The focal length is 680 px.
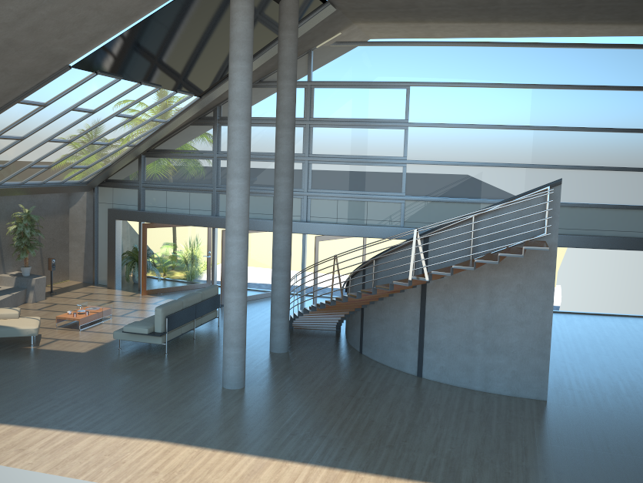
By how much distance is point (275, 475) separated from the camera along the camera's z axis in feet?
27.1

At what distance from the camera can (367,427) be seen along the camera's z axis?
32.3 feet

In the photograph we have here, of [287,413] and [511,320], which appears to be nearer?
[287,413]

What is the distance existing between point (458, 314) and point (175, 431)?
5.08 meters

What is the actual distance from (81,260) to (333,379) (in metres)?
11.2

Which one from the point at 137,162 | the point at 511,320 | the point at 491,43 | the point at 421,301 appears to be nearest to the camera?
the point at 511,320

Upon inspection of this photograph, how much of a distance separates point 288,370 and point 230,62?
549 cm

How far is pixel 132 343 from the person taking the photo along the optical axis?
45.5 ft

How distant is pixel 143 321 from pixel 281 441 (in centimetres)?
508

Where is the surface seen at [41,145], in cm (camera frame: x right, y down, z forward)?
(-593, -204, 1442)

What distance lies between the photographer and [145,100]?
14765mm

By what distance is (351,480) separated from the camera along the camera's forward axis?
8.21 metres

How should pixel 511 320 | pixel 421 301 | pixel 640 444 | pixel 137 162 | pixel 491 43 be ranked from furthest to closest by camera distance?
1. pixel 137 162
2. pixel 491 43
3. pixel 421 301
4. pixel 511 320
5. pixel 640 444

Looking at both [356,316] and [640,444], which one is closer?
[640,444]

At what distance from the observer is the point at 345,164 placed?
55.3 feet

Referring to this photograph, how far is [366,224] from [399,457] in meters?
8.65

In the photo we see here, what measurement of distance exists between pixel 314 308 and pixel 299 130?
5931 millimetres

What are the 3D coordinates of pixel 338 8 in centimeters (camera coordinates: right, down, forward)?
(38, -507, 1474)

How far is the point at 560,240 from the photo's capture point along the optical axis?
1603 cm

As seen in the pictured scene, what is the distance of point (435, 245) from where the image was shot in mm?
11874

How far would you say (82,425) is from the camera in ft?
31.4

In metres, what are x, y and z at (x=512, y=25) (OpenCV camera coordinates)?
(4.50, -5.07, 15.96)
